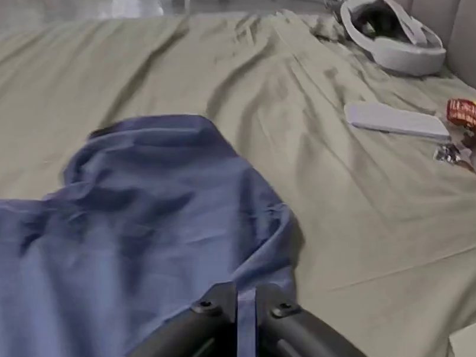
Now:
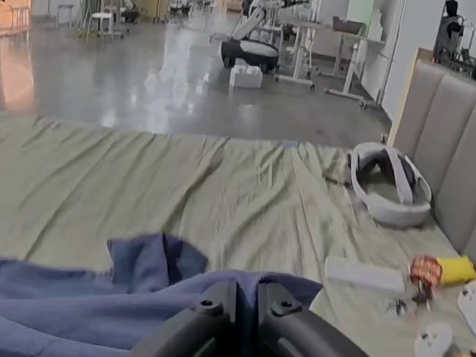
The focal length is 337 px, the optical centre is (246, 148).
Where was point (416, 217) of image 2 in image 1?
[434, 62]
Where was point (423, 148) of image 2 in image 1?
[420, 1]
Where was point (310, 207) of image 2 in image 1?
[305, 60]
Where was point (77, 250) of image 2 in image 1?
[7, 138]
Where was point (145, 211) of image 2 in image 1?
[98, 81]
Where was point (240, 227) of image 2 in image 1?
[225, 82]
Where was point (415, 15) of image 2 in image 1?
out of view
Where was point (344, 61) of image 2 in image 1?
out of view
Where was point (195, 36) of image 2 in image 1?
out of view
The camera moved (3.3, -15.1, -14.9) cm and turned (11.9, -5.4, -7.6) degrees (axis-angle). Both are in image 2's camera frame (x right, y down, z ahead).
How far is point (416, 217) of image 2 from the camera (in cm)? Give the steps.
Same point in image 1: (434, 62)
Lens distortion: too large to triangulate
Estimated depth ≈ 69.8 cm
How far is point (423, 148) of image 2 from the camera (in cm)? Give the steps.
Same point in image 1: (420, 1)
Lens distortion: too large to triangulate
Estimated depth ≈ 84.1 cm
